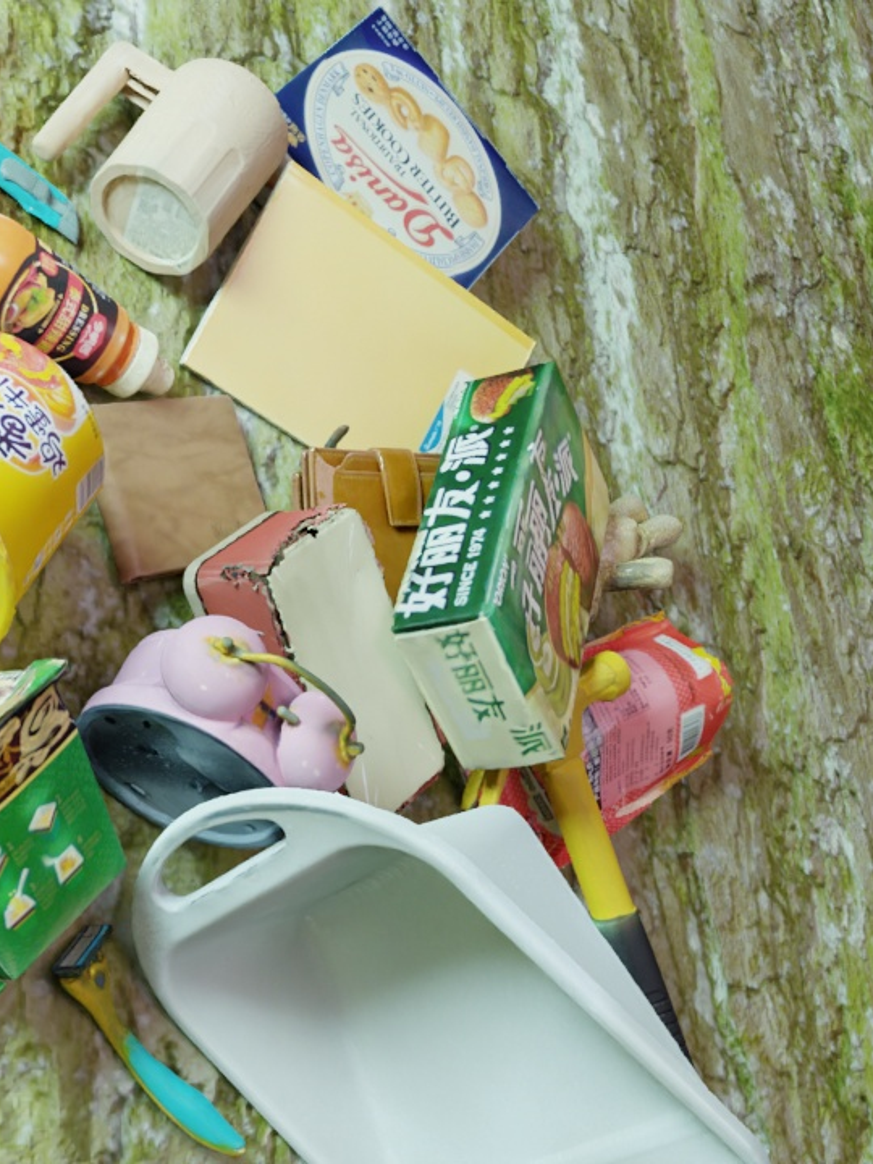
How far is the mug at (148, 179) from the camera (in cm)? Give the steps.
Edge pixels: (251, 72), (109, 243)
Actual size ≈ 13.1 cm
Size in the image = sqrt((251 - 109)^2 + (243 - 72)^2) = 222 px
Focal length ≈ 1480 px
Depth = focal length * actual size / size in the image = 1480 * 13.1 / 222 = 87.3 cm
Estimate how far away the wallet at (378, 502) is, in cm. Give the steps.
Edge pixels: (391, 448), (391, 599)
Actual size ≈ 9.2 cm
Size in the image = 599 - 448 = 151 px
Depth = focal length * actual size / size in the image = 1480 * 9.2 / 151 = 90.2 cm
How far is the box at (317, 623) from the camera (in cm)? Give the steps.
Edge pixels: (238, 529), (443, 767)
Actual size ≈ 16.8 cm
Size in the image = sqrt((443 - 238)^2 + (767 - 529)^2) = 314 px
Depth = focal length * actual size / size in the image = 1480 * 16.8 / 314 = 79.2 cm
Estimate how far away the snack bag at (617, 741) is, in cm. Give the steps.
Edge pixels: (701, 644), (532, 830)
Actual size ≈ 15.9 cm
Size in the image = sqrt((701 - 532)^2 + (830 - 644)^2) = 251 px
Depth = focal length * actual size / size in the image = 1480 * 15.9 / 251 = 93.8 cm
